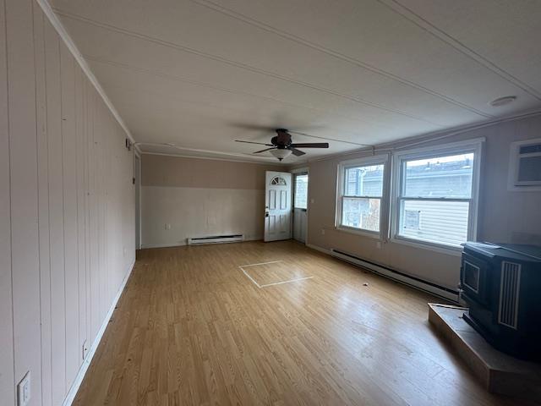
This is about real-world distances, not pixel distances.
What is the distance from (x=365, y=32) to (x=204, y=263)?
4.17 meters

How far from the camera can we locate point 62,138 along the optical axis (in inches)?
52.1

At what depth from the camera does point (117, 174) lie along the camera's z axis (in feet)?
8.79

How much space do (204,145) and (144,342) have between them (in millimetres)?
3295

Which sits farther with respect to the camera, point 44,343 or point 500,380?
point 500,380

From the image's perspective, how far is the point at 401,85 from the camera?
1.83m

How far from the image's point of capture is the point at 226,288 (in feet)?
10.5

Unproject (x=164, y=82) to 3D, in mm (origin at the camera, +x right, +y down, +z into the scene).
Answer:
(-905, -1027, 1854)

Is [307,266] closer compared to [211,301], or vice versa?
[211,301]

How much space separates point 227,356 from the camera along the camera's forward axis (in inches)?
73.0

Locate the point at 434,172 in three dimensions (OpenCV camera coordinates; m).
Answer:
(2.43, -0.46, 3.22)

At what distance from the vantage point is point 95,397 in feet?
4.77

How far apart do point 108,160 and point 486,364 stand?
150 inches

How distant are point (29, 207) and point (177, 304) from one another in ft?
6.91

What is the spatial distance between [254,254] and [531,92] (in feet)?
15.2

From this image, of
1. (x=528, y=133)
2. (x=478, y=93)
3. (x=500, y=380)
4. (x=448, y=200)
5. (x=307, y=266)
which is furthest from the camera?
(x=307, y=266)

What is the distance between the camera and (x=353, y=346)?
2.02 metres

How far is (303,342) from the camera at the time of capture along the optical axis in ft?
6.75

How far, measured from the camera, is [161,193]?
5.38m

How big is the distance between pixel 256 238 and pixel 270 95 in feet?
16.3

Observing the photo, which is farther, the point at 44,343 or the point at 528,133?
the point at 528,133

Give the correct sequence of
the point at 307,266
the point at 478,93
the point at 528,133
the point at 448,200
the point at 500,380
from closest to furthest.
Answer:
the point at 500,380, the point at 478,93, the point at 528,133, the point at 448,200, the point at 307,266

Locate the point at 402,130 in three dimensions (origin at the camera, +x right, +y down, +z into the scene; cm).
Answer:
(188, -103, 310)
